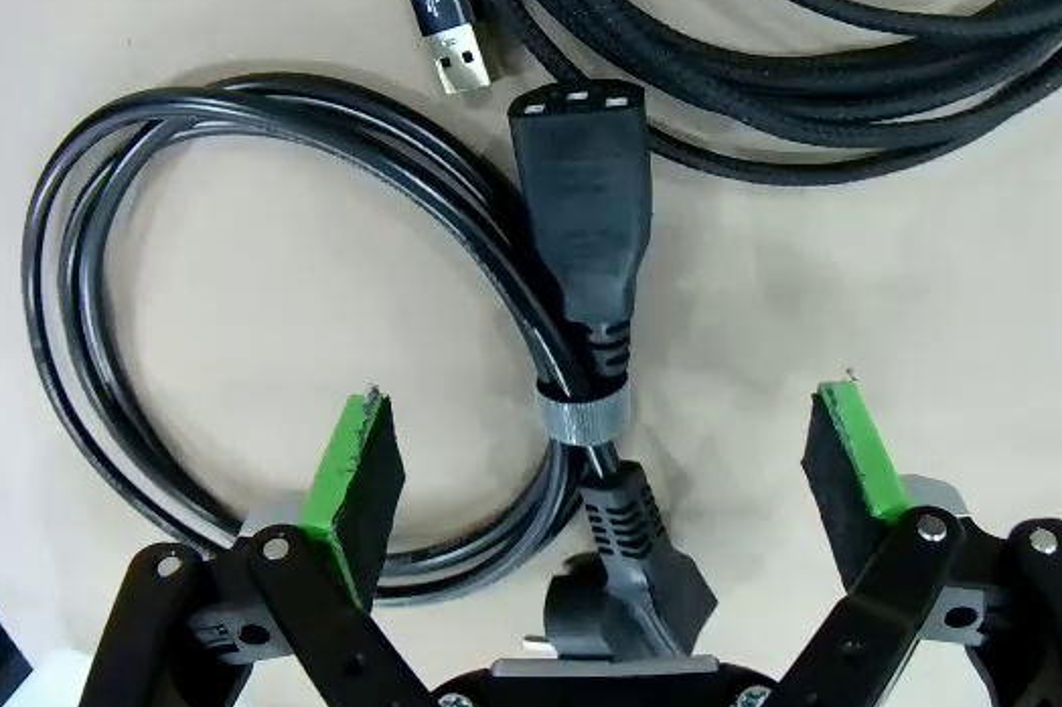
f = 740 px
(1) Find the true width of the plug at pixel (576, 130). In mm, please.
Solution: around 20 mm
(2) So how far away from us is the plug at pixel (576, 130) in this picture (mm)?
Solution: around 118 mm
